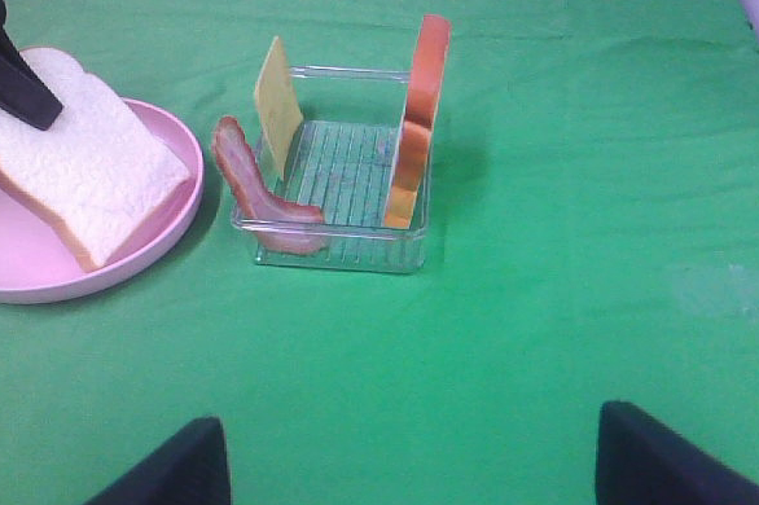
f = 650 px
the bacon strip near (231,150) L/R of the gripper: left
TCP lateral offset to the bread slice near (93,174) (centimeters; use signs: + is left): 21
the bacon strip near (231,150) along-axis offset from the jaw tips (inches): 13
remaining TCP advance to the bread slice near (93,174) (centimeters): 36
